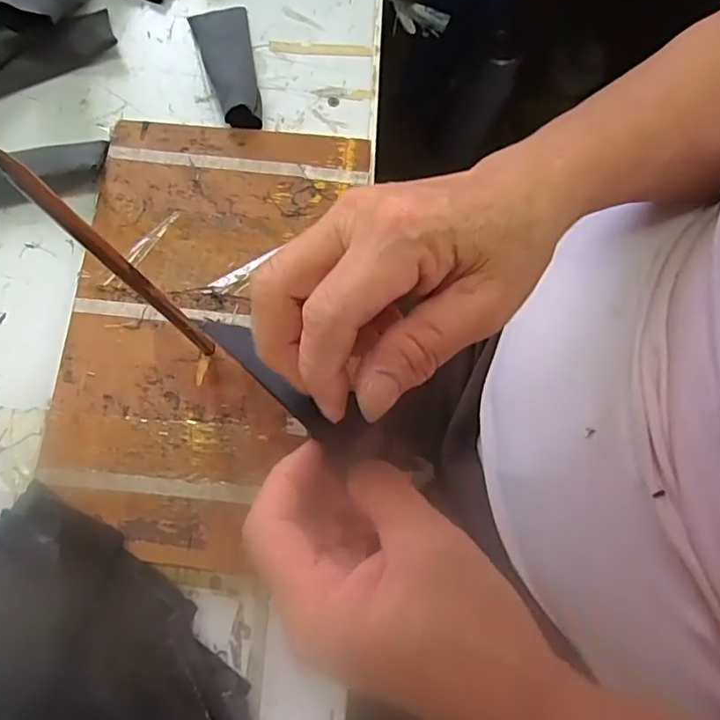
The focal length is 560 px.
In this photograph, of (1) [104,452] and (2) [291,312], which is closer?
(2) [291,312]

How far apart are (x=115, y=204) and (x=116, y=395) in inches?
4.95

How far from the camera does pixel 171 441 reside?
320 mm

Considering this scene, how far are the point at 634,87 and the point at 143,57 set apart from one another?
12.60 inches

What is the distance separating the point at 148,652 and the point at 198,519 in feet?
0.219

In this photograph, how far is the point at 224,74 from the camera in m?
0.342

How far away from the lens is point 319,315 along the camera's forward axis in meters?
0.175

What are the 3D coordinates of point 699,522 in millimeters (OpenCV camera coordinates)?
(139, 65, 278)

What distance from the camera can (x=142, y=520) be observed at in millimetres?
311

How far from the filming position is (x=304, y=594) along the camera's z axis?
0.622ft

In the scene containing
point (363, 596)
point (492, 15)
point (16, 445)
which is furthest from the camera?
point (492, 15)

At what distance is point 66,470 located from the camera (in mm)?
309

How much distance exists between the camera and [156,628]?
0.988 feet

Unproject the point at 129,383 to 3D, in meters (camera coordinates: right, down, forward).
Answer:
(-0.139, 0.013, 0.322)

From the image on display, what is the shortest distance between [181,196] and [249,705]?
0.290 meters

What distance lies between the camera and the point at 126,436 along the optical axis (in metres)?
0.317

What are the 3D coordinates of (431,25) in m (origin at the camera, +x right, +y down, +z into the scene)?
(0.068, -0.331, 0.527)

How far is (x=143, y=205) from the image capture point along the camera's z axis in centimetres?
34.1

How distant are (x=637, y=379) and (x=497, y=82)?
0.691 meters

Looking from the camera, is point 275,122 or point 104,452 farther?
point 275,122

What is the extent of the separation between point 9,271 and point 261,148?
0.616 feet

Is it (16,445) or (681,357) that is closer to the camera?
(681,357)

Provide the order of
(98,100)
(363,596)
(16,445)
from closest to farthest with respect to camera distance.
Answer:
(363,596) < (16,445) < (98,100)
